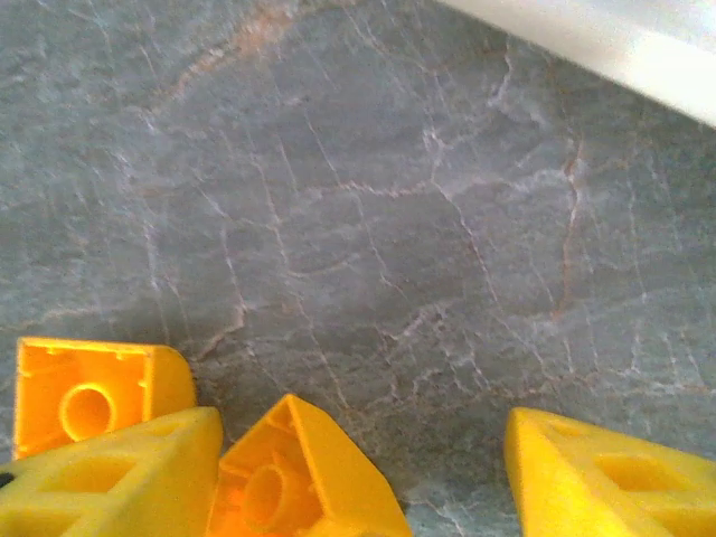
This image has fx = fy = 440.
- Give a pixel on an upturned yellow brick, and its distance along the optical axis in inches. Answer "absent" if you can't see it.
- x=297, y=476, 3.6 in
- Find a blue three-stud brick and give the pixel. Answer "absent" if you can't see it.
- absent
- ok so the spot at pixel x=640, y=445 and the spot at pixel x=559, y=167, which one is further away from the camera in this shot
- the spot at pixel x=559, y=167
- Camera distance of the spot at pixel x=689, y=472 (inches)?
- roughly 2.5 in
